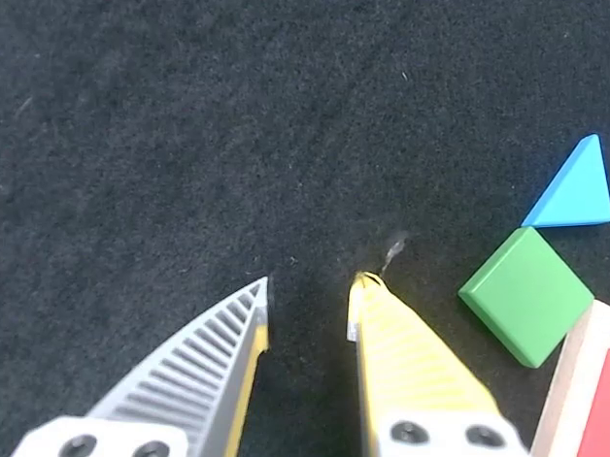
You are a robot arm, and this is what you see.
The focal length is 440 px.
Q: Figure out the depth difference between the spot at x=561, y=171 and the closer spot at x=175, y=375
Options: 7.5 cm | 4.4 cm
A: 7.5 cm
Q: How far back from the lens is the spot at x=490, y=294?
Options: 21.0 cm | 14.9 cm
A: 14.9 cm
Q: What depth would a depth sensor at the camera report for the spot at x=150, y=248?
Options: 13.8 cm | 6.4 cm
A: 13.8 cm
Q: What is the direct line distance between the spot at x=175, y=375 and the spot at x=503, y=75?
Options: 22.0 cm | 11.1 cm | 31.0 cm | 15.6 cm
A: 15.6 cm
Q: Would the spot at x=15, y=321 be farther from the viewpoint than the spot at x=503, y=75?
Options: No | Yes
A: No
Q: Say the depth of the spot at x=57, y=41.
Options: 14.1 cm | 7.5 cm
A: 14.1 cm
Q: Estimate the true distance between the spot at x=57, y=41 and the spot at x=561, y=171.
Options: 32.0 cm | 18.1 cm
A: 18.1 cm
